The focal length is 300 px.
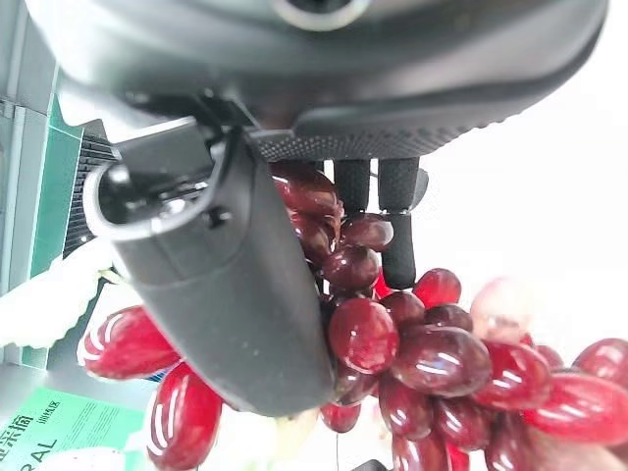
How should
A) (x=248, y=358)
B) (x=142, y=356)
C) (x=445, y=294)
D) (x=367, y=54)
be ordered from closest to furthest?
(x=367, y=54) < (x=248, y=358) < (x=142, y=356) < (x=445, y=294)

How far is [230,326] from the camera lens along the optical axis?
66 mm

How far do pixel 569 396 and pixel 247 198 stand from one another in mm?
113

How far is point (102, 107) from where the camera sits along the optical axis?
5.1cm

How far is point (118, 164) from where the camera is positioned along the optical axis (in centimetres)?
5.8

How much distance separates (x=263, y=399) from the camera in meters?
0.084

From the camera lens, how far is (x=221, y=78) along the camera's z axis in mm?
47

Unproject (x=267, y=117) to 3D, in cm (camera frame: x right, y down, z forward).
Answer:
(-0.9, -2.4, 5.6)

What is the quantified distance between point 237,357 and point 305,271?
2.8 cm

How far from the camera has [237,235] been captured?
0.057m

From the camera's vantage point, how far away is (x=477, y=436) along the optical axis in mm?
98

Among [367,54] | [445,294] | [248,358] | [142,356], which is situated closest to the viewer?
[367,54]

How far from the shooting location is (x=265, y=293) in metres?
0.066

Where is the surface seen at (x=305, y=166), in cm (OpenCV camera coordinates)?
(-0.3, -3.0, 11.4)

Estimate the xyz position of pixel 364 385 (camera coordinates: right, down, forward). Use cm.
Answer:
(1.8, 4.9, 10.1)

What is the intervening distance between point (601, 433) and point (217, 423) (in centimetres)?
12.4

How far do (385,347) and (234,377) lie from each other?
0.142 feet

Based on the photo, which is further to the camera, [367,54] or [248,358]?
[248,358]

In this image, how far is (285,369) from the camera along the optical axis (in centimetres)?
8.0

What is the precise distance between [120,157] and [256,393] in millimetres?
68

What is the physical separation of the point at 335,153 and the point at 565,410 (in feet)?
0.345

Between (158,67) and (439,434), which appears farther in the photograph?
(439,434)
